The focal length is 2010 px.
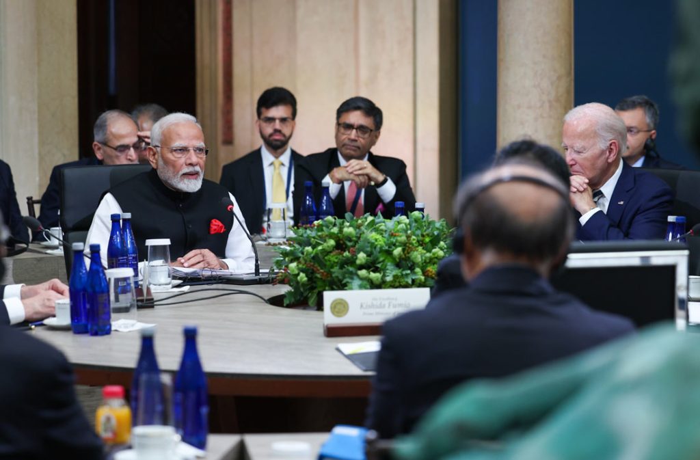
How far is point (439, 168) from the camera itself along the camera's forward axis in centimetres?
1557

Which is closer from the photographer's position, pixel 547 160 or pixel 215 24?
pixel 547 160

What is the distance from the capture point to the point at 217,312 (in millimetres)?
6645

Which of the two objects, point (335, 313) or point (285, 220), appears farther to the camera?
point (285, 220)

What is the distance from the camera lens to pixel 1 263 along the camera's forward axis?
11.1 ft

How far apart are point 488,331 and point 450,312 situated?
0.09 m

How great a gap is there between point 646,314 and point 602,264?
0.18 meters

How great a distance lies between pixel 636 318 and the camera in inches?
175

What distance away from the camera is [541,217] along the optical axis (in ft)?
9.97

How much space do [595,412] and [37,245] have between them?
10.3 m

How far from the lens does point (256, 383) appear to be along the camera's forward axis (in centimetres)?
492

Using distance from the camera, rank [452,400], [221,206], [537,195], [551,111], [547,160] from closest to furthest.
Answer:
[452,400] < [537,195] < [547,160] < [221,206] < [551,111]

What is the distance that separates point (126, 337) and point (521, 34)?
290 inches

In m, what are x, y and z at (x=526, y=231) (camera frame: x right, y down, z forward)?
(0.27, 0.00, 3.03)

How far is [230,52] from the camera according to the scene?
54.9 feet

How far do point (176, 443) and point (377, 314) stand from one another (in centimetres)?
198

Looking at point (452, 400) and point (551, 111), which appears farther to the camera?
point (551, 111)

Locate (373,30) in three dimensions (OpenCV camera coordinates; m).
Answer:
(0.18, -1.56, 15.75)

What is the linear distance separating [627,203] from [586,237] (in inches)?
22.5

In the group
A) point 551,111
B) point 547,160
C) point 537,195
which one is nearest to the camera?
point 537,195

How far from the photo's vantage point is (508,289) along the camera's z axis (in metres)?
3.03

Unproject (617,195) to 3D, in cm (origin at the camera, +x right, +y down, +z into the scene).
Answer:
(117, -15, 882)

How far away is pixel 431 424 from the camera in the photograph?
62.7 inches
